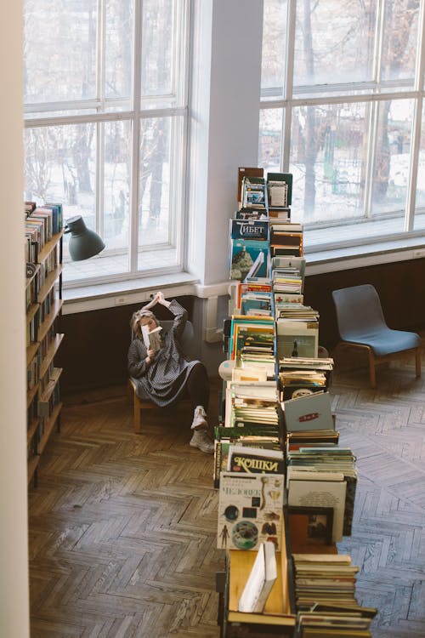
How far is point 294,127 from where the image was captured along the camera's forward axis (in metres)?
9.54

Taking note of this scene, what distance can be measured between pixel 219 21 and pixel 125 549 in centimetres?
464

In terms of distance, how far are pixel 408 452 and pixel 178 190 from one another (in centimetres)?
324

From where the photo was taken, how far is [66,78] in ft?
26.4

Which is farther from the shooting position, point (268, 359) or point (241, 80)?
point (241, 80)

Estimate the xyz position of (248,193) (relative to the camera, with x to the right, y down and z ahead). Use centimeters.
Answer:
(32, -109, 820)

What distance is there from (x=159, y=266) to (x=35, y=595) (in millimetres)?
3969

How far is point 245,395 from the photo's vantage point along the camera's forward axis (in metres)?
5.47

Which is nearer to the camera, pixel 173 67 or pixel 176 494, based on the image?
pixel 176 494

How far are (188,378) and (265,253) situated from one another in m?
1.22

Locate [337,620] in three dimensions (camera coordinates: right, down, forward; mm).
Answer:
(516, 1248, 3893)

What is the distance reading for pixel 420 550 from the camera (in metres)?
6.40

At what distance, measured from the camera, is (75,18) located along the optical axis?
7.94 m

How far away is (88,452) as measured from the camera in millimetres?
7668

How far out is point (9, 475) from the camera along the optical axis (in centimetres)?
302

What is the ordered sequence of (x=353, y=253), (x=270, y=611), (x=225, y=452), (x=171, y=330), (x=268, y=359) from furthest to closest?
1. (x=353, y=253)
2. (x=171, y=330)
3. (x=268, y=359)
4. (x=225, y=452)
5. (x=270, y=611)

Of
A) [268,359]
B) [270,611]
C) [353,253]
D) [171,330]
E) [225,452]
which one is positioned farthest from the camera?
[353,253]

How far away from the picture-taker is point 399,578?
606 cm

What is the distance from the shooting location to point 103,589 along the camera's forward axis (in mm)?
5875

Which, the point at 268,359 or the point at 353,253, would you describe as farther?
the point at 353,253

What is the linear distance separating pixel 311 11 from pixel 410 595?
19.3 ft

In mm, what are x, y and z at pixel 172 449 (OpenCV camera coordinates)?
(-335, 1081, 7785)

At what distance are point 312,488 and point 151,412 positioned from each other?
12.8 feet
